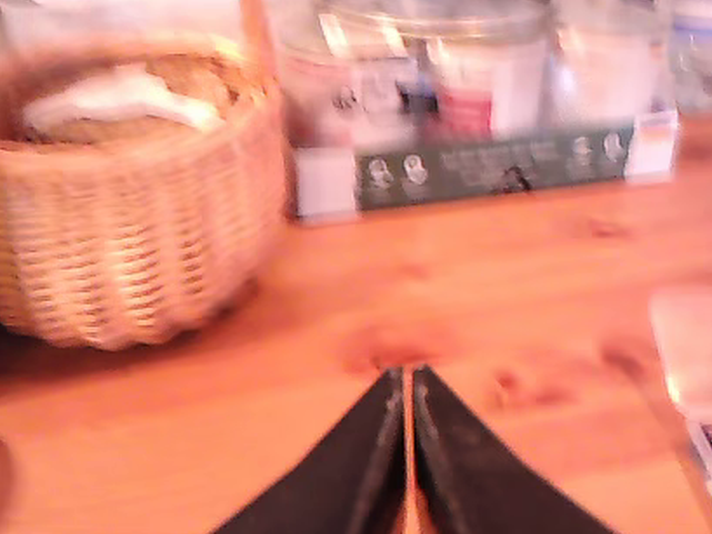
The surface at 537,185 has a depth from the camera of 60.2 centimeters.
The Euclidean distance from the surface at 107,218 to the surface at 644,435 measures 27.8 centimeters.
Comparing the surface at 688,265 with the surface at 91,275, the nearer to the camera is the surface at 91,275.
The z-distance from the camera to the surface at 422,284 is 49.5 centimeters.
